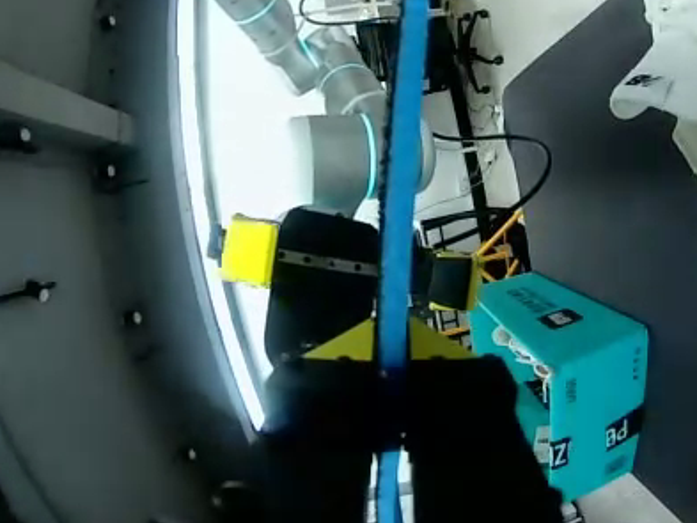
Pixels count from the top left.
the spot at (456, 174) camera distance = 10.5 ft.
the spot at (164, 57) depth from viewpoint = 9.4 ft.
farther of the spot at (545, 187) and the spot at (650, 417) = The spot at (545, 187).
depth at the spot at (121, 245) = 10.2 ft.
the spot at (164, 57) → the spot at (545, 187) length = 11.7 ft.
